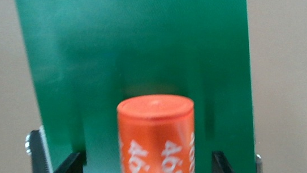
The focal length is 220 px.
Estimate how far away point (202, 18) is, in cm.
14.9
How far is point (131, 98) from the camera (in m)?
0.144
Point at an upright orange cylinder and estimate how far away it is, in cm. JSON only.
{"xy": [156, 149], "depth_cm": 11.8}
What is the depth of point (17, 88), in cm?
20.3
